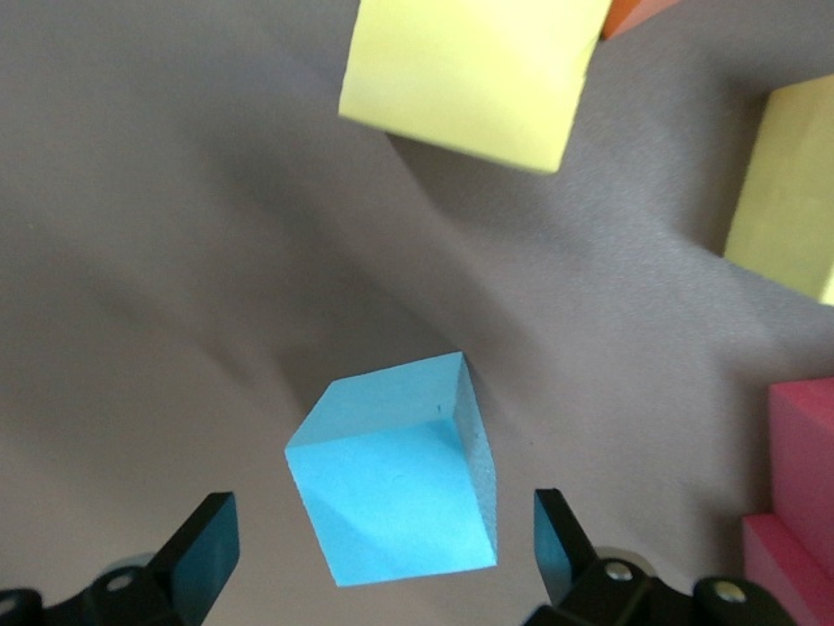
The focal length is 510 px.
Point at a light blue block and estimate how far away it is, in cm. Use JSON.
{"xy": [394, 475], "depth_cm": 16.3}
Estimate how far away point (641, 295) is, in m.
0.196
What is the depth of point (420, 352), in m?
0.215
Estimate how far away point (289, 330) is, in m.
0.220
